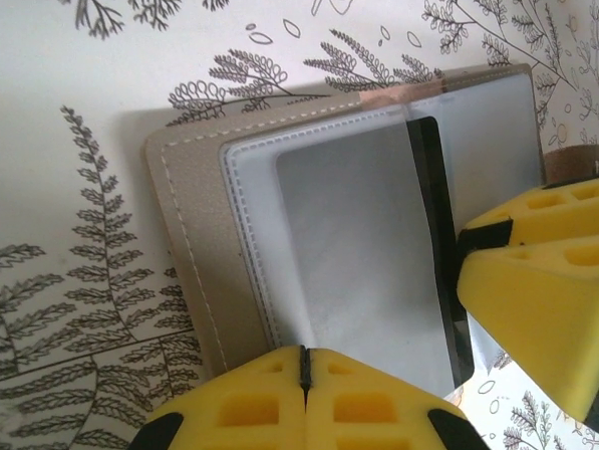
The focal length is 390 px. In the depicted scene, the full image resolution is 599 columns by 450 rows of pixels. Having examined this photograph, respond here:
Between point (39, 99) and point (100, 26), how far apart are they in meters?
0.02

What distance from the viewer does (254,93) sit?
0.313ft

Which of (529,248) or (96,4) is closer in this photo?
(96,4)

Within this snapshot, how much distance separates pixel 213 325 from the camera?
8.8 cm

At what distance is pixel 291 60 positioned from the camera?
3.97 inches

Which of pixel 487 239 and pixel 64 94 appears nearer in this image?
pixel 64 94

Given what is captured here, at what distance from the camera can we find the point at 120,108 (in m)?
0.08

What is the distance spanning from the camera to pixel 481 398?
0.15m

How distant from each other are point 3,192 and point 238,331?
0.177 feet

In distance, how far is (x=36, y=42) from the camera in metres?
0.07

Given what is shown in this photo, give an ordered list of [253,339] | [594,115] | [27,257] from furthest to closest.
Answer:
[594,115], [253,339], [27,257]

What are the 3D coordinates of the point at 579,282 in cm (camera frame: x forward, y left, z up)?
(8.1, -5.9, -1.2)

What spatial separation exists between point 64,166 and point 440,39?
0.12 meters

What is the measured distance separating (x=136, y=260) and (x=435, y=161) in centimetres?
9.3

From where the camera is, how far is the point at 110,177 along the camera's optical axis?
7.8 centimetres

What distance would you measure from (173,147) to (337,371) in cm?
5.7

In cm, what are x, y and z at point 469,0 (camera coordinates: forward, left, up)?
(14.3, -6.2, 8.2)

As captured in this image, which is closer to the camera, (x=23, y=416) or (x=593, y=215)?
(x=23, y=416)

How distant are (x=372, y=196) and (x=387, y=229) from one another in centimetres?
1.1

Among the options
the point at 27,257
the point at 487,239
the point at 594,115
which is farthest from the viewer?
the point at 594,115

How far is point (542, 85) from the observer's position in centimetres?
17.4

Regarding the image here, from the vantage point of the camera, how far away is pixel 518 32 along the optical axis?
16.2 centimetres

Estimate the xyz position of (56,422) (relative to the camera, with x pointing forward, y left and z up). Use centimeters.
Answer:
(7.4, 4.7, -3.8)
